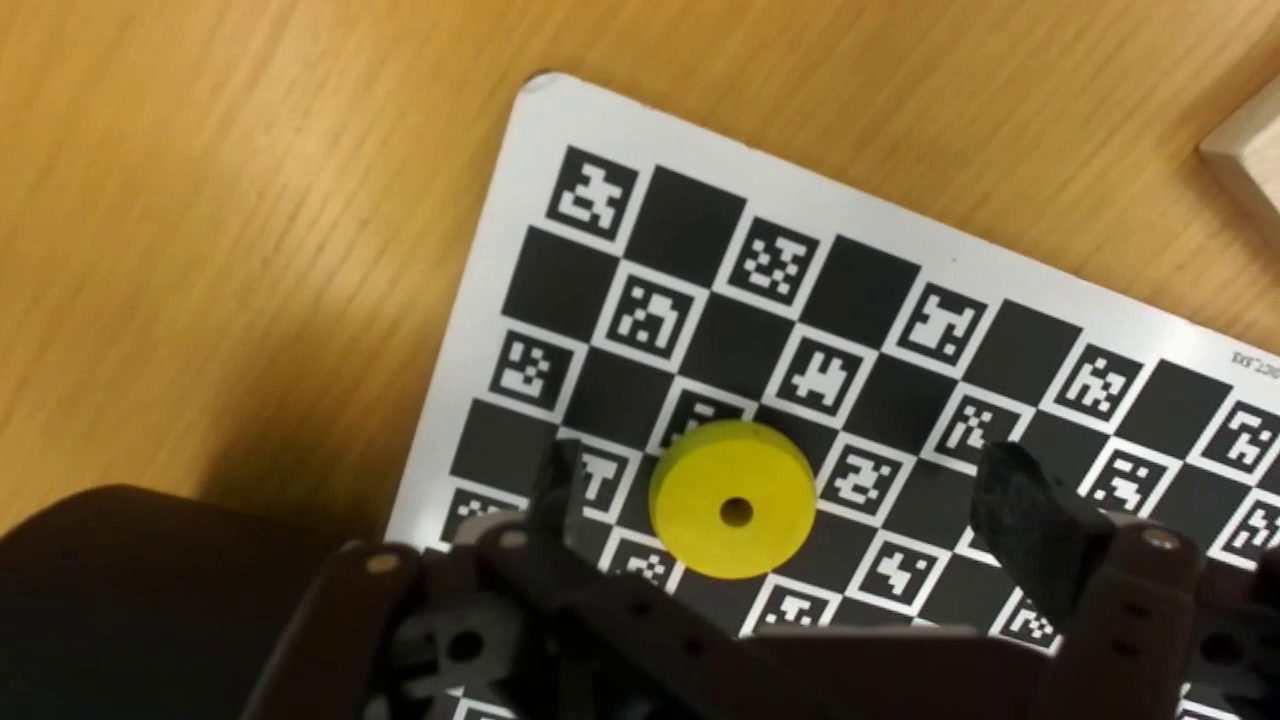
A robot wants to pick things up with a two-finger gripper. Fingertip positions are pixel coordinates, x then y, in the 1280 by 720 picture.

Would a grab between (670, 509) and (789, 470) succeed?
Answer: No

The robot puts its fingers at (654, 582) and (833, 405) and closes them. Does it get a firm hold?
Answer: Yes

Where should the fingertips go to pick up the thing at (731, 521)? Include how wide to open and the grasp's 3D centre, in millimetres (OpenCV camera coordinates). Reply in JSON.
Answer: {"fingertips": [[607, 524], [853, 455]], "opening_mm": 58, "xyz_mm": [20, 29, 168]}

